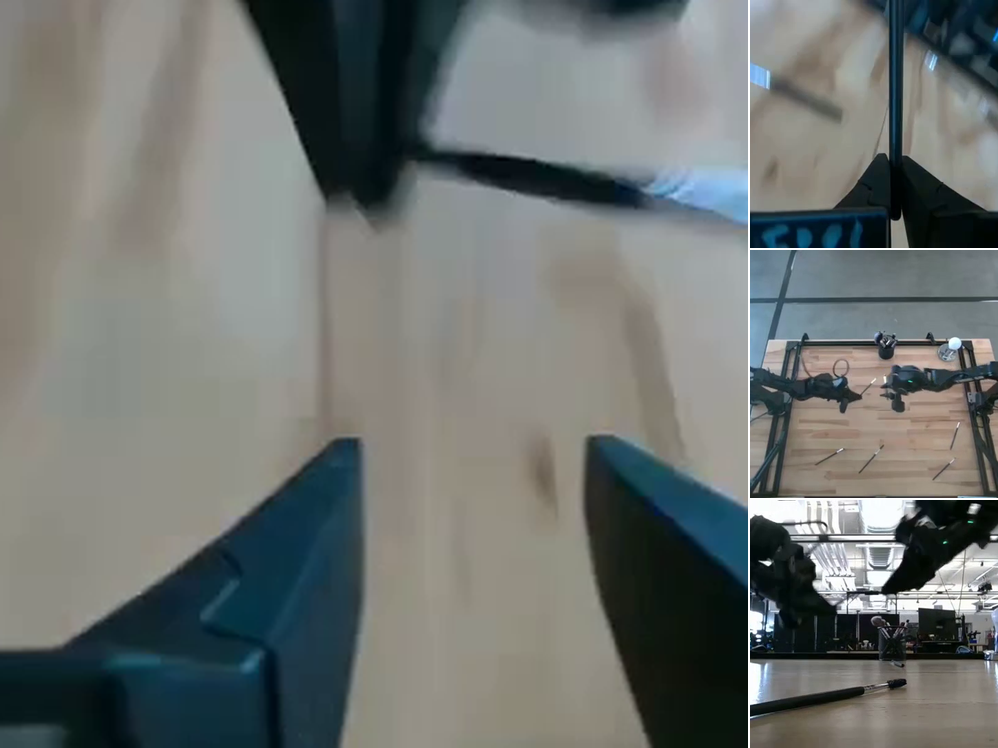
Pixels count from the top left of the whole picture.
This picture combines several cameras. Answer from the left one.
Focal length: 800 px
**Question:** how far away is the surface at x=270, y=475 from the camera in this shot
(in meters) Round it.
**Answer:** roughly 0.26 meters

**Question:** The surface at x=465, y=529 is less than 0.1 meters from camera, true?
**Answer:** no

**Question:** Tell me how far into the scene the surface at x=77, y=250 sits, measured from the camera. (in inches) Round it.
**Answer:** roughly 12 inches

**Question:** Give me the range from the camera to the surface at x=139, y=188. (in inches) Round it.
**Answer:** roughly 12 inches

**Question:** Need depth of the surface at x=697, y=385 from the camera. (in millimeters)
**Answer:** roughly 270 millimeters

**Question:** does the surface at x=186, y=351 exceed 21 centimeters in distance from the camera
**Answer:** yes

